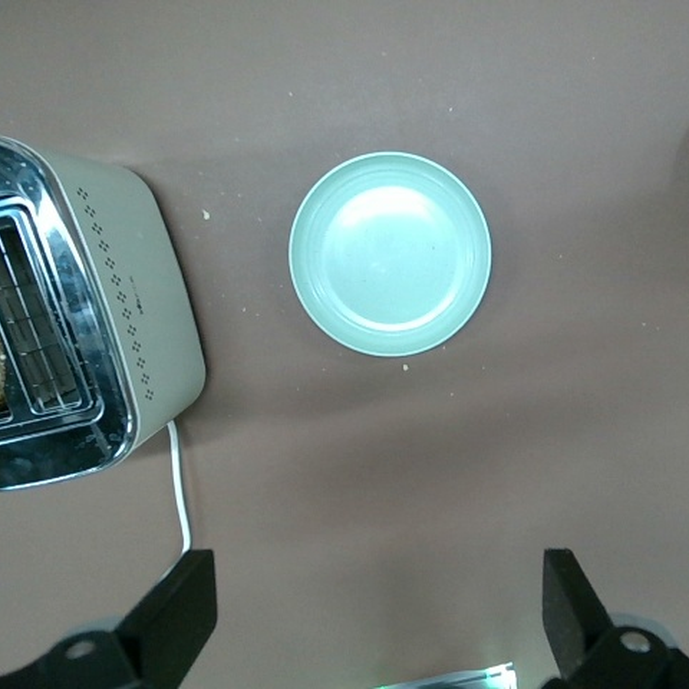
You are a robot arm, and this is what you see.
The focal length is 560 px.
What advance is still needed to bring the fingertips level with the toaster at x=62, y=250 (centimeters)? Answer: 22.9 centimeters along the approach axis.
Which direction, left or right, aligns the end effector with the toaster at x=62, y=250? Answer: left
